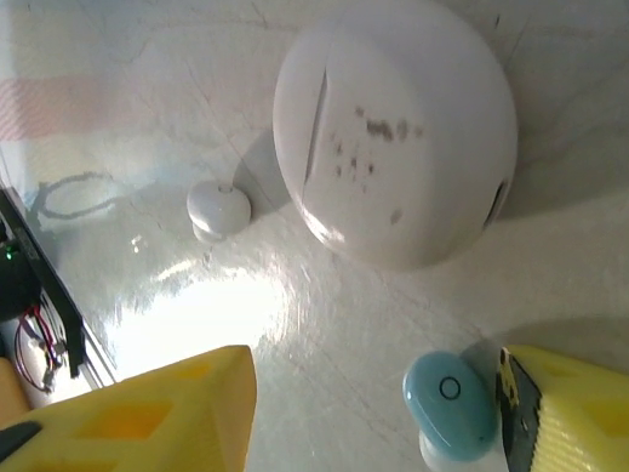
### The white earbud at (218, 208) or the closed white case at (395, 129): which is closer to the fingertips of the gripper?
closed white case

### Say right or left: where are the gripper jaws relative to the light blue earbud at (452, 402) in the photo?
left

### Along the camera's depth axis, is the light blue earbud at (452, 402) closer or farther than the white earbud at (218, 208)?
closer

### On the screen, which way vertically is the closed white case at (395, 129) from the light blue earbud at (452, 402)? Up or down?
up

